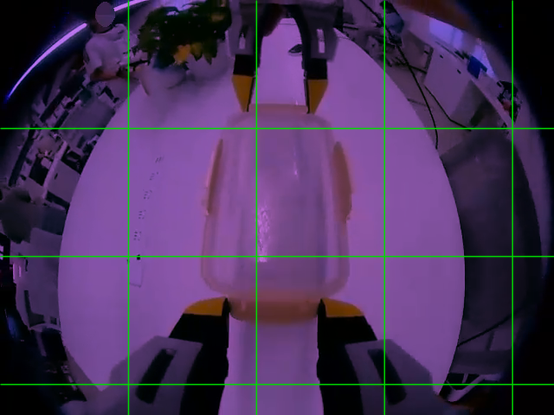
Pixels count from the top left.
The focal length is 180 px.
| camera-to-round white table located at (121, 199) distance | 0.32 m. |
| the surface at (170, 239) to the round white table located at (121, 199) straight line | 0.21 m. |
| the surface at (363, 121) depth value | 0.30 m. |
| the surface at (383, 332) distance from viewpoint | 0.18 m. |
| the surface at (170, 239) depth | 0.26 m. |
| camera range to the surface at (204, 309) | 0.09 m. |
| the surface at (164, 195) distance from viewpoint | 0.30 m. |
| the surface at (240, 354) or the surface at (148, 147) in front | The surface at (240, 354). |
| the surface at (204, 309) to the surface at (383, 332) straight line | 0.23 m. |
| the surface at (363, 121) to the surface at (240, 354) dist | 0.45 m. |
